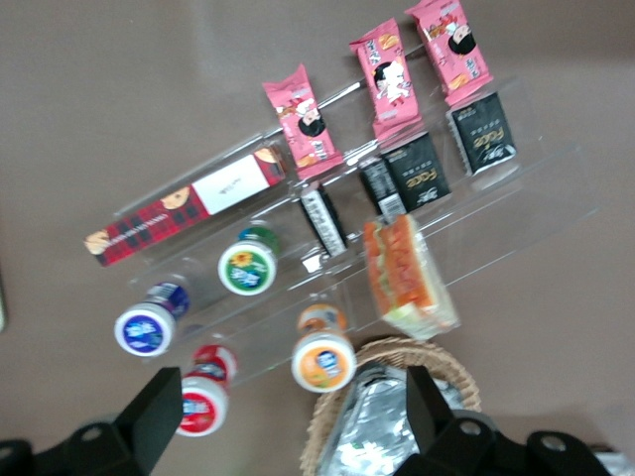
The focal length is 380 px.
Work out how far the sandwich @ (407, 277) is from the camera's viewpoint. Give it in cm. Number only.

32.7

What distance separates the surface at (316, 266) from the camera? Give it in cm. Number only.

52.9

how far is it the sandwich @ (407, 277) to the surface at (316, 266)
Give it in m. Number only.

0.218

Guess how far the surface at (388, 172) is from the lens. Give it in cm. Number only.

39.1

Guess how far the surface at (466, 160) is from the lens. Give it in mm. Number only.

419

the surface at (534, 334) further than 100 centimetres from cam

no

